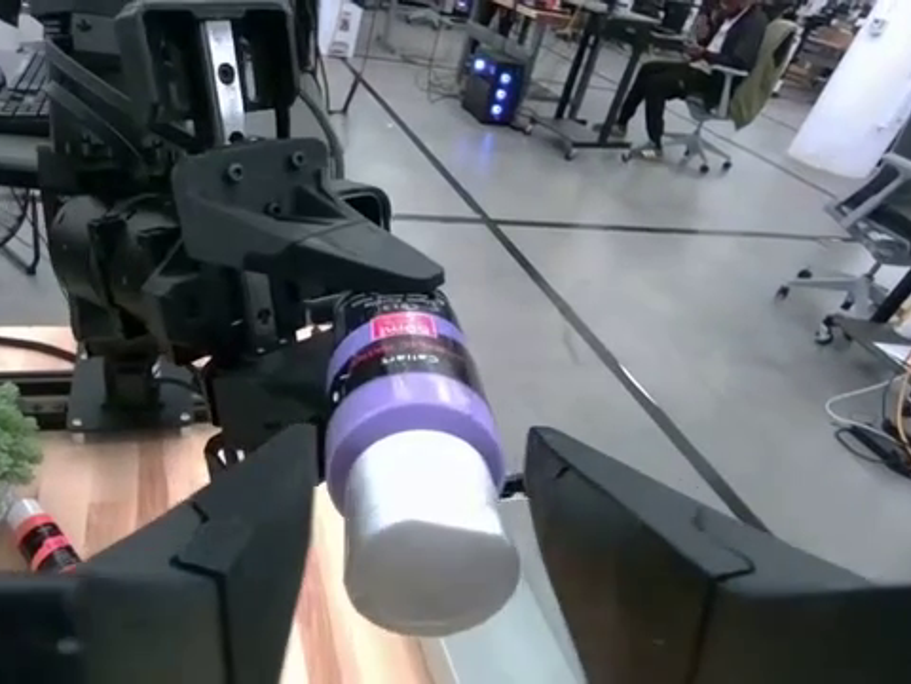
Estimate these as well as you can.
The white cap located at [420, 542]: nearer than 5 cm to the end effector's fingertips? yep
